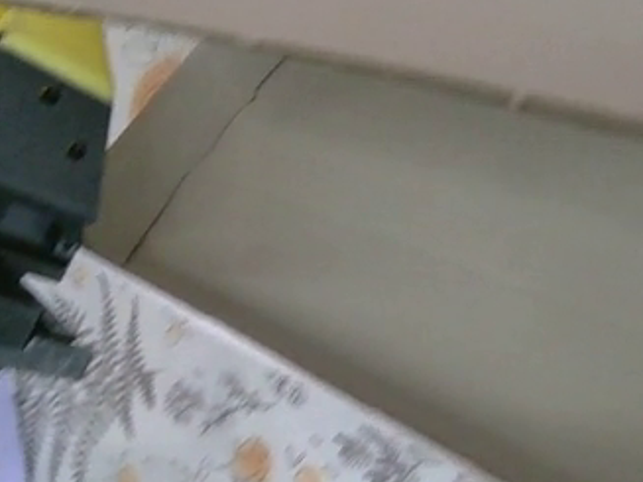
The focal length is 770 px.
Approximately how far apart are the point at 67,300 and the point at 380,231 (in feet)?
0.600

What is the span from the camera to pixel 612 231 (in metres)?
0.219

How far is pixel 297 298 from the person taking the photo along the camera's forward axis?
0.274 meters

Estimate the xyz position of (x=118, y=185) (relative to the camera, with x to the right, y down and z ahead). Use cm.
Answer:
(-8.0, -2.2, 30.0)

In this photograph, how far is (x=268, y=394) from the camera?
0.949 feet

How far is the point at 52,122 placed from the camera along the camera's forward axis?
7.74 inches

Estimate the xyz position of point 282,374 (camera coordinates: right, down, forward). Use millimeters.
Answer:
(-15, 50, 286)

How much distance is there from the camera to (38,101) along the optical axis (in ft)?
0.630

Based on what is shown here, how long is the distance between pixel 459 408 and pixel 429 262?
0.047 metres

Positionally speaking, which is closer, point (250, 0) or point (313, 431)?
point (250, 0)

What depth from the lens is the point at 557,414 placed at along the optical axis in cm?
22.1

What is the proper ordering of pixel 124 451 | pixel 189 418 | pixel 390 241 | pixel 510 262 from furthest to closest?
pixel 124 451, pixel 189 418, pixel 390 241, pixel 510 262

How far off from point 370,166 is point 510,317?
0.072 meters

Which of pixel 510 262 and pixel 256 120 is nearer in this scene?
pixel 510 262

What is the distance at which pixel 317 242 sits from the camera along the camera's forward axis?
274 mm

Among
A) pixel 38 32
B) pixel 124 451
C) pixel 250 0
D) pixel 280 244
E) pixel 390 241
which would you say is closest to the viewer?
pixel 250 0

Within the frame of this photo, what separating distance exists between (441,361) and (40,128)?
137 mm

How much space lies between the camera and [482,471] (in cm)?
22.7

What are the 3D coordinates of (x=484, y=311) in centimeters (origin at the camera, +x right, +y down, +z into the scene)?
(5.0, 2.2, 23.7)

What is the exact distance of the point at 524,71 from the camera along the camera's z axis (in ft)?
0.227

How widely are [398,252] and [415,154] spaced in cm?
3.3

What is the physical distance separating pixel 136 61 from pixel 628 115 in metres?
0.326

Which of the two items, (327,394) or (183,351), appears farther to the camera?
(183,351)
